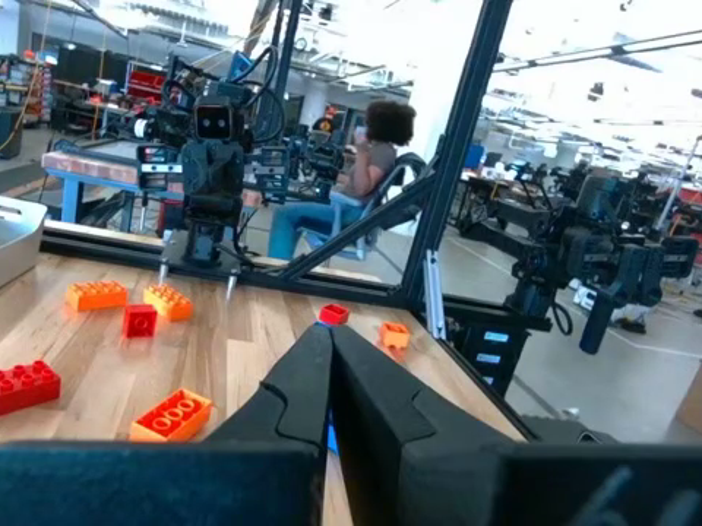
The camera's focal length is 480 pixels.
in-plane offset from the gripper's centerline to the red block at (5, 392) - 235 mm to the left; 161 mm down
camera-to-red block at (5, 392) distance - 365 mm
